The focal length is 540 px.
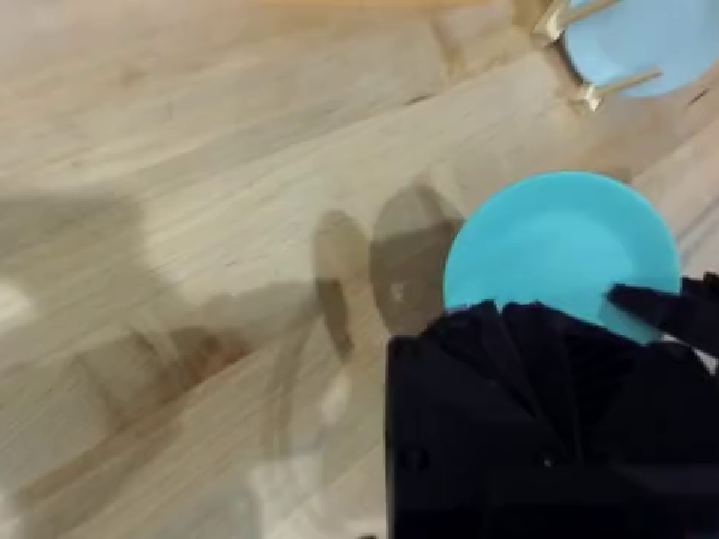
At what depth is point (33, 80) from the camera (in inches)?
9.36

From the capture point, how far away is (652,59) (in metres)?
0.413

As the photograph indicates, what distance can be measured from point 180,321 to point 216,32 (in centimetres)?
14.8

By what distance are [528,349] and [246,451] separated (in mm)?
180

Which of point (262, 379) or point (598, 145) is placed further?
point (598, 145)

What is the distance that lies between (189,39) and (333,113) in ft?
0.285

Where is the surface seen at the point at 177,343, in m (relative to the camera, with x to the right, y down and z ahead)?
(-0.089, 0.036, 0.270)

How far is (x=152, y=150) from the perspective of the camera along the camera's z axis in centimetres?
26.5

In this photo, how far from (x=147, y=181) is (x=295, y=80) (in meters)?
0.103

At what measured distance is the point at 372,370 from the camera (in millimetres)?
333

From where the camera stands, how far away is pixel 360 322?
0.329m

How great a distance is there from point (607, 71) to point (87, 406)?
433 millimetres

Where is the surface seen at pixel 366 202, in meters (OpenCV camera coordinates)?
(0.004, -0.041, 0.335)

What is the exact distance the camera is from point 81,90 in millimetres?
248

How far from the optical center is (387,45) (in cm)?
34.6

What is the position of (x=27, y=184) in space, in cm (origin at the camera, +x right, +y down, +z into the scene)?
(-14.1, -3.6, 23.6)

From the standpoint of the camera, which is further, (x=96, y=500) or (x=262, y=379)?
(x=262, y=379)

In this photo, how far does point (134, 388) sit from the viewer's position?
0.259 meters

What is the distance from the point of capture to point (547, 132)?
1.431 ft

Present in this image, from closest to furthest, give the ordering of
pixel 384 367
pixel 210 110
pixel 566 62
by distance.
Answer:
pixel 210 110 < pixel 384 367 < pixel 566 62

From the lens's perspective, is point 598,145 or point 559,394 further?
point 598,145

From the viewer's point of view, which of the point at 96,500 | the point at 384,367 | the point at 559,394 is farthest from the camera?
the point at 384,367

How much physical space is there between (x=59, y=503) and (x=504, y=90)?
1.235 feet
